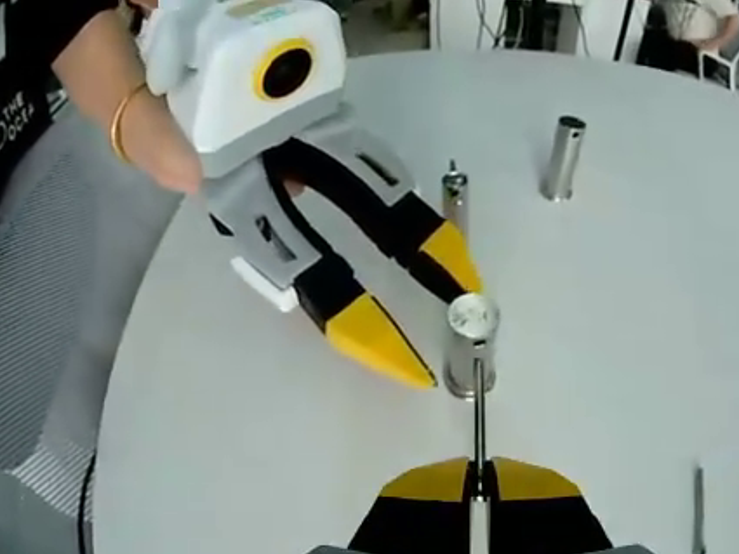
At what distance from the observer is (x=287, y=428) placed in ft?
0.601

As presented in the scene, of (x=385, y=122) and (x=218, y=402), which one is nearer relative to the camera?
(x=218, y=402)

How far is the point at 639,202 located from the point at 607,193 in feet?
0.093

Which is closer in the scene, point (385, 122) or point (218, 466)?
point (218, 466)

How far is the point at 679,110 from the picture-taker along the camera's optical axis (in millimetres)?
322

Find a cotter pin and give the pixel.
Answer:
(479, 419)

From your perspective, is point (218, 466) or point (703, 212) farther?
point (703, 212)

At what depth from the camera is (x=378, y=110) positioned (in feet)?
1.218

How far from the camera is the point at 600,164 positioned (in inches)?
10.45

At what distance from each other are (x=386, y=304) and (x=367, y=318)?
3.02 inches

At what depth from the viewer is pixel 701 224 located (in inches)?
8.13

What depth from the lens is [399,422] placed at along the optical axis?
17.3 centimetres

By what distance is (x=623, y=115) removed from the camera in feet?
1.036

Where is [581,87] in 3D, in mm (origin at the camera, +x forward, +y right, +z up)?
(363, 250, 248)

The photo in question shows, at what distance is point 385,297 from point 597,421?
0.457 feet

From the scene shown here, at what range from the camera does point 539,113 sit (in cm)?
32.8

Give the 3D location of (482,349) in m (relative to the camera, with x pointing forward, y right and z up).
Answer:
(0.130, 0.041, -0.027)

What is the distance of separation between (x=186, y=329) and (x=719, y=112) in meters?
0.705
